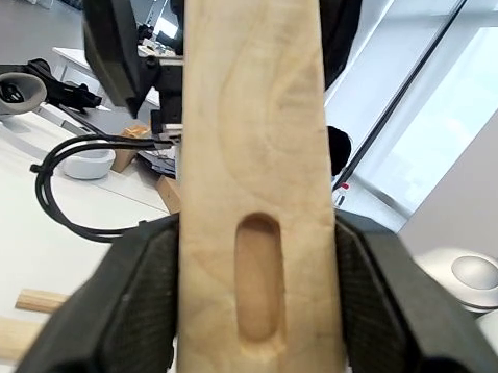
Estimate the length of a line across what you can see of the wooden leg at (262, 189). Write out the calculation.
Real span ≈ 3.9 cm
Edges: (180, 189), (328, 189)
Span in the image = 328 - 180 = 148 px
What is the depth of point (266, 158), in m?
0.084
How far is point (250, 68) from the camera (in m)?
0.089
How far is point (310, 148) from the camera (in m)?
0.085
